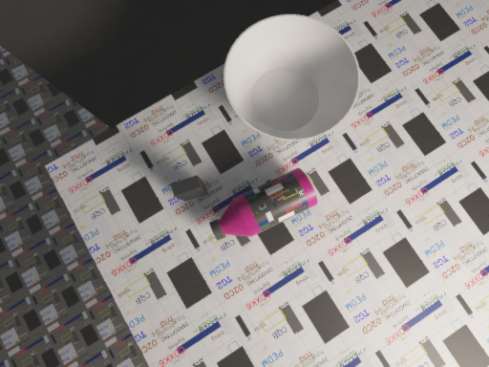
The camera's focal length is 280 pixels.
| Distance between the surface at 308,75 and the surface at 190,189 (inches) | 11.2 |
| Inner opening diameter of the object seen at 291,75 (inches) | 7.6 |
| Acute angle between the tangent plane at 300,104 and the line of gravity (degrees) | 90 |
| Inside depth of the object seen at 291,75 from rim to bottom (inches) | 2.9 |
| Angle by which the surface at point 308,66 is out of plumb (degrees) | 32 |
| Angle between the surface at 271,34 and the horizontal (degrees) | 64 |
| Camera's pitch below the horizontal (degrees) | 81 |
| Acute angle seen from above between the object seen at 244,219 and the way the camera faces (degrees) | 65 |
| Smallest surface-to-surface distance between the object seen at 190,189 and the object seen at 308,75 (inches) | 3.9 |
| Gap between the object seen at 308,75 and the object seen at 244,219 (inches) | 1.7 |
